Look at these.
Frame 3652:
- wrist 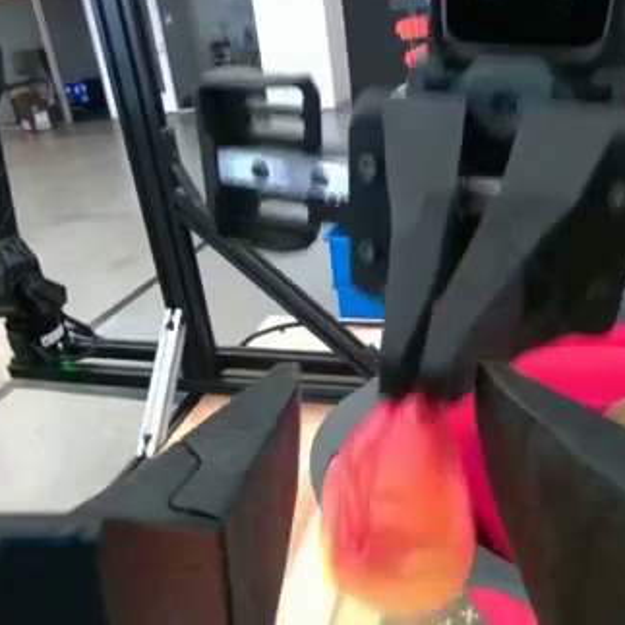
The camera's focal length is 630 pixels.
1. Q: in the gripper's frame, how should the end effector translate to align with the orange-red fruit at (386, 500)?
left 1 mm, then down 12 mm
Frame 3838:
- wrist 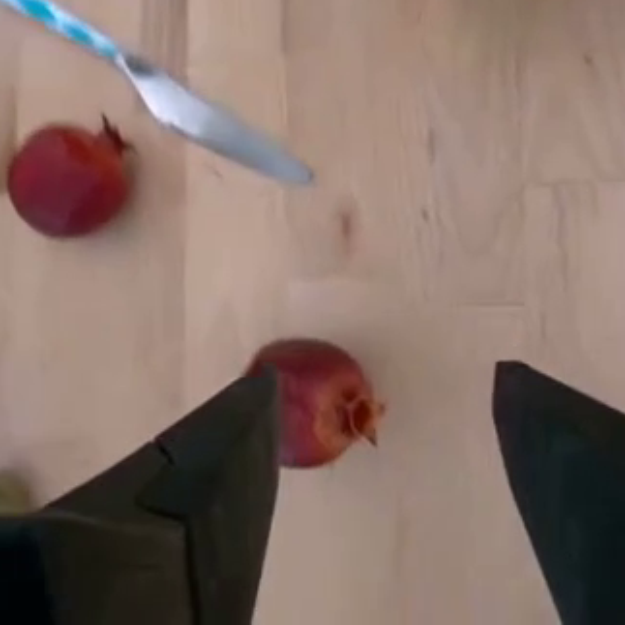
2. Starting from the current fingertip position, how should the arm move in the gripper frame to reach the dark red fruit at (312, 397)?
left 15 mm, then down 53 mm, then forward 84 mm
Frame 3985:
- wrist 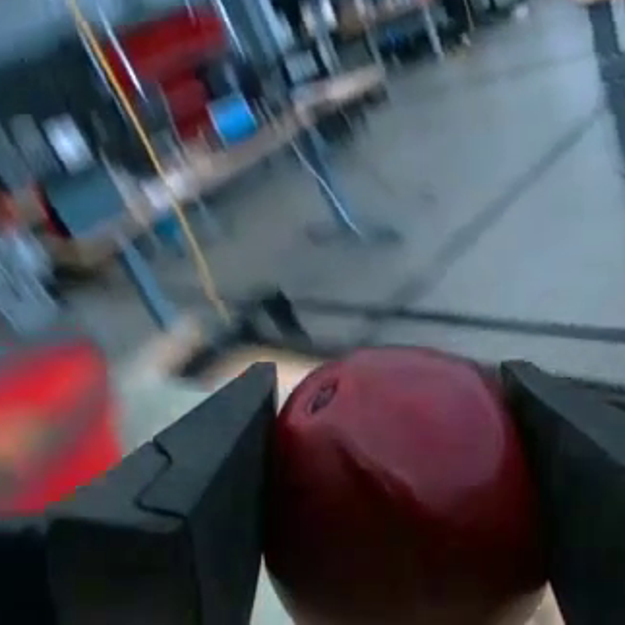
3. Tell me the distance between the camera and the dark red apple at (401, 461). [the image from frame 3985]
82 mm
